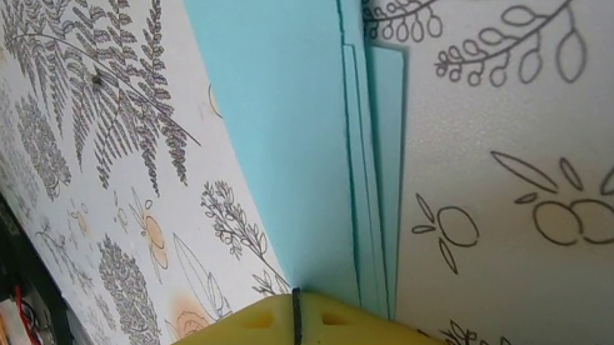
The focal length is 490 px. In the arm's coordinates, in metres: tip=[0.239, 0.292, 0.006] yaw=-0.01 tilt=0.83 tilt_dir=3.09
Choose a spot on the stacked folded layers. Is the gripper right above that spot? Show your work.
Stacked folded layers: pixel (265, 46)
Where the gripper would land: (309, 312)
Error right in the picture: about -0.009 m
Error up in the picture: about 0.051 m
Picture right, in the arm's axes = (cos(yaw), sin(yaw)) = (cos(-0.01), sin(-0.01)) = (1.000, -0.010)
Picture up, in the arm's axes = (-sin(yaw), cos(yaw)) = (0.010, 1.000)
Move = error right * picture right + error up * picture up = -0.009 * (1.000, -0.010) + 0.051 * (0.010, 1.000) = (-0.008, 0.051) m
New position = tip + move = (0.239, 0.292) + (-0.008, 0.051) = (0.231, 0.343) m
Distance to move = sqrt((-0.008)^2 + 0.051^2) = 0.052 m
Lined up (within 0.02 m)? 0.052 >= 0.02, so no
